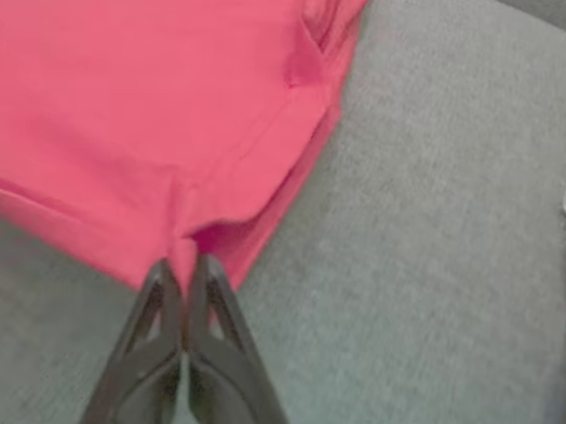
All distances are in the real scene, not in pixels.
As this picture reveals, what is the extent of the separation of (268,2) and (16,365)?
18.3cm

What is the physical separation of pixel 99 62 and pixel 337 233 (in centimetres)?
10.8

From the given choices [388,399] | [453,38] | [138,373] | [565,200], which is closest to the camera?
[138,373]

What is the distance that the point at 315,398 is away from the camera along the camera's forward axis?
17.1 centimetres

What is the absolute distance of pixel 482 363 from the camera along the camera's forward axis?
192 mm

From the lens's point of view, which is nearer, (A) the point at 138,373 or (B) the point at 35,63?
(A) the point at 138,373

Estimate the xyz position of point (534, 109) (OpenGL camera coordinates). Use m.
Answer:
(0.116, 0.048, -0.277)

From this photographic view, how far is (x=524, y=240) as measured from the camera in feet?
0.738

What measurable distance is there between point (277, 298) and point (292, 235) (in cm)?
2.5

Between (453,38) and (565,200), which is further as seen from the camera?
(453,38)

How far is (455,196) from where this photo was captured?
0.746 feet

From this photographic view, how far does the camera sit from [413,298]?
19.7 cm

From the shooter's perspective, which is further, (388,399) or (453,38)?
(453,38)

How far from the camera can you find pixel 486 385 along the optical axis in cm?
18.8

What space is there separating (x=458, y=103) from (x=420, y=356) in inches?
5.03

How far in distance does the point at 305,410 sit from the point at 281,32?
147 mm

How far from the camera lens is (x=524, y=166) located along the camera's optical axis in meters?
0.249

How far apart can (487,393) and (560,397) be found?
1.02 inches

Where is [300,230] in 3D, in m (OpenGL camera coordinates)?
(0.006, -0.007, -0.200)

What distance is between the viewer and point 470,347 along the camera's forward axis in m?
0.193

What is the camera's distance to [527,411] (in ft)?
0.615

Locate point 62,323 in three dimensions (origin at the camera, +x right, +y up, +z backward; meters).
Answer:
(-0.071, -0.036, -0.161)

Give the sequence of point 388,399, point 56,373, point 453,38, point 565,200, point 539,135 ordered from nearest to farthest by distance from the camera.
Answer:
1. point 56,373
2. point 388,399
3. point 565,200
4. point 539,135
5. point 453,38
